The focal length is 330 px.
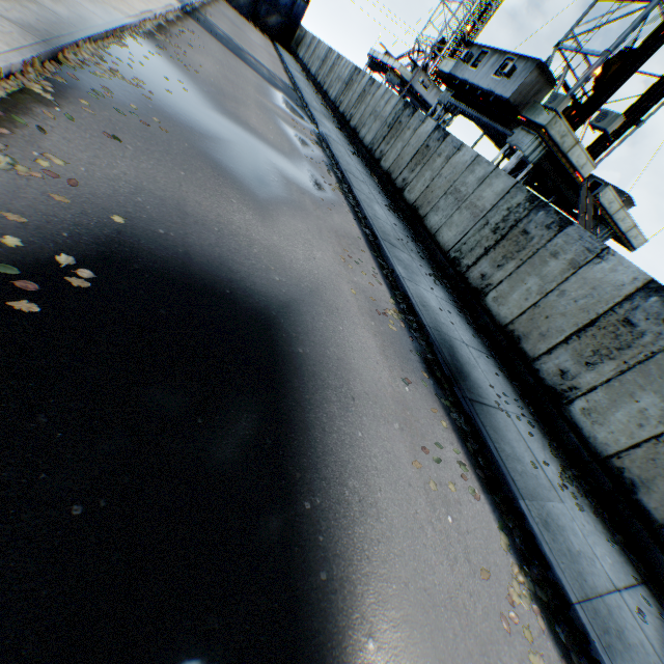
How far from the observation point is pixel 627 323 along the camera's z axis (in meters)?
6.85

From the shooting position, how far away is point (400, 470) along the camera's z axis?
4.02 meters

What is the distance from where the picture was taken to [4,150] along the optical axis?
3.62 m

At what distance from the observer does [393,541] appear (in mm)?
3287

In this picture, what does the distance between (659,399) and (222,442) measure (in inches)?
303

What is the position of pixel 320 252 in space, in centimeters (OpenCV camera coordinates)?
(-25, -166, 695)

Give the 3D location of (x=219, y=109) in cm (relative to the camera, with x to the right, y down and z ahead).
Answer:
(-320, -632, 943)

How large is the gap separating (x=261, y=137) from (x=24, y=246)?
8.84 m

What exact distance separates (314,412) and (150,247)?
278 cm

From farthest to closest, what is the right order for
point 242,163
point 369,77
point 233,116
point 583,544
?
point 369,77, point 233,116, point 242,163, point 583,544

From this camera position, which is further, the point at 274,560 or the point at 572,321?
the point at 572,321

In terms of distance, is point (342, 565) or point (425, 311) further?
point (425, 311)

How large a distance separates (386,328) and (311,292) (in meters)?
1.73

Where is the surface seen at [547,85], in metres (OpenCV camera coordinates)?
(10.47, -11.98, 16.14)

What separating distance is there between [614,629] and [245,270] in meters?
6.69

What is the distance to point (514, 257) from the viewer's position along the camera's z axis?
9.38 metres

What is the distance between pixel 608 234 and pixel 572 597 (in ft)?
81.8

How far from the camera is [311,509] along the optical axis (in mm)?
2982

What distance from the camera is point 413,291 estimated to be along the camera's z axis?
8367 mm

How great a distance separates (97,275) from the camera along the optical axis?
10.7 ft

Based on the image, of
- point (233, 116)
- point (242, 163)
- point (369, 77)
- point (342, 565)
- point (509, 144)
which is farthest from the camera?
point (369, 77)

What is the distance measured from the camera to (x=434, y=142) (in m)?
14.0

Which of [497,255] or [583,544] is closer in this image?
[583,544]
